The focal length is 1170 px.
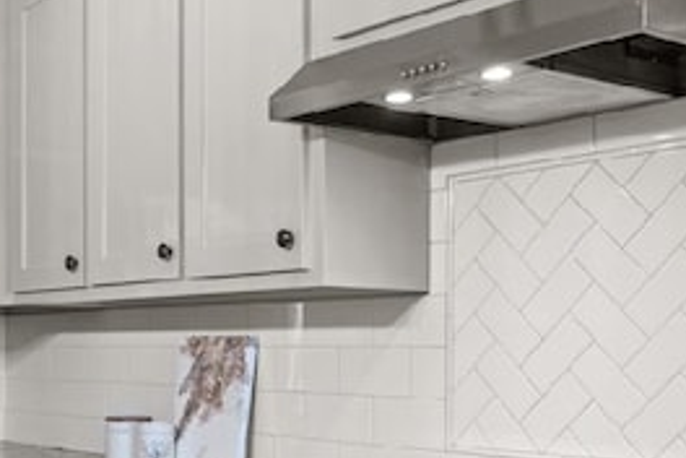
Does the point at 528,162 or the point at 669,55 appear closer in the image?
the point at 669,55

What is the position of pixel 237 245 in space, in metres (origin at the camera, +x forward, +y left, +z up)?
(2.50, 0.22, -0.04)

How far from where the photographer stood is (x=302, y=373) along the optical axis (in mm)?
2776

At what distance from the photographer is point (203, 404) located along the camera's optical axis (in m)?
2.93

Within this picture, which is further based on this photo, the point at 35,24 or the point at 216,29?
the point at 35,24

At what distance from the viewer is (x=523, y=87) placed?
6.82 ft

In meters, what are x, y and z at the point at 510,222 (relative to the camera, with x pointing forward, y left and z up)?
(2.40, -0.32, 0.01)

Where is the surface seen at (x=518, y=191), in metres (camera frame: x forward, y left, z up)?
(2.40, -0.34, 0.07)

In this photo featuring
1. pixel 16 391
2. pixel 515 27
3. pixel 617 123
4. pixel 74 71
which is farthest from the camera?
pixel 16 391

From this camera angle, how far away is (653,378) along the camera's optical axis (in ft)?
7.05

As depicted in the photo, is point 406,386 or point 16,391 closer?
point 406,386

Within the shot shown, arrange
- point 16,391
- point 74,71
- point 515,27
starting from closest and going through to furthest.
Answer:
point 515,27, point 74,71, point 16,391

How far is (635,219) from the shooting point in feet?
7.24

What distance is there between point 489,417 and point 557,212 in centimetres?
43

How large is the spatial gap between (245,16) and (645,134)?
2.80ft

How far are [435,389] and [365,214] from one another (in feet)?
1.33

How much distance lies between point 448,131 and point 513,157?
153 millimetres

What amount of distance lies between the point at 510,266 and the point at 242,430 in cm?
82

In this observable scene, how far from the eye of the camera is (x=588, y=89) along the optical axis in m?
2.09

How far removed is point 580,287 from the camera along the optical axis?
2276 millimetres

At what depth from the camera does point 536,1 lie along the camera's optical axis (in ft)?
6.24

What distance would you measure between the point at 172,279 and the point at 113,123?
47 cm

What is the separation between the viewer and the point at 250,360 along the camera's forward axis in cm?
287
